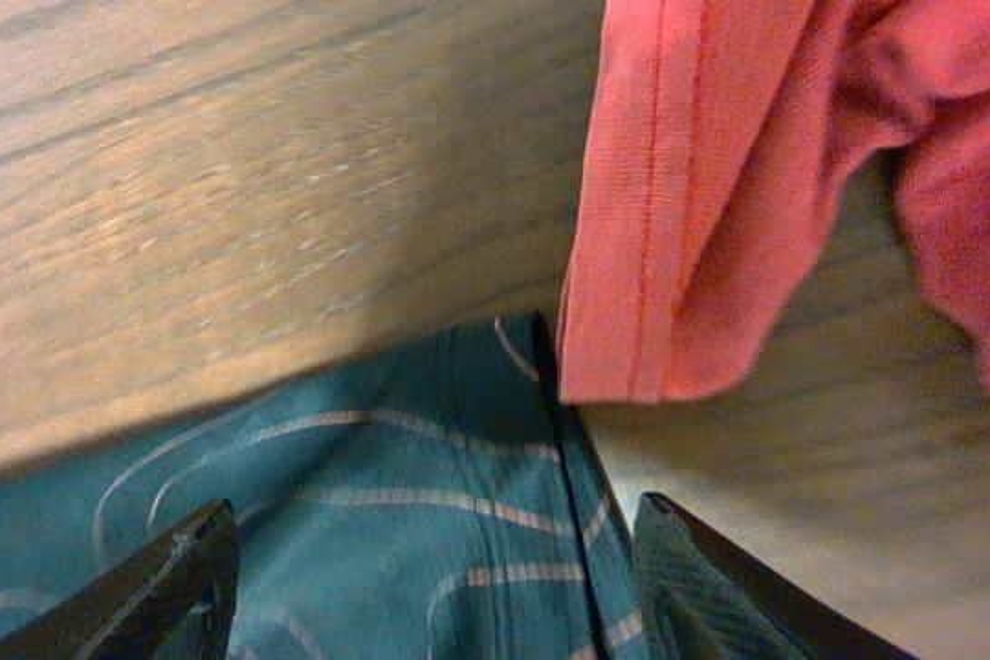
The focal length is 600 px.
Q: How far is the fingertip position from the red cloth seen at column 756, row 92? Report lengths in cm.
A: 8.5 cm
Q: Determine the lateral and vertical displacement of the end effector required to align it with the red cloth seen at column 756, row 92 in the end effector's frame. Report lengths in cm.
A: right by 4.8 cm and up by 6.6 cm
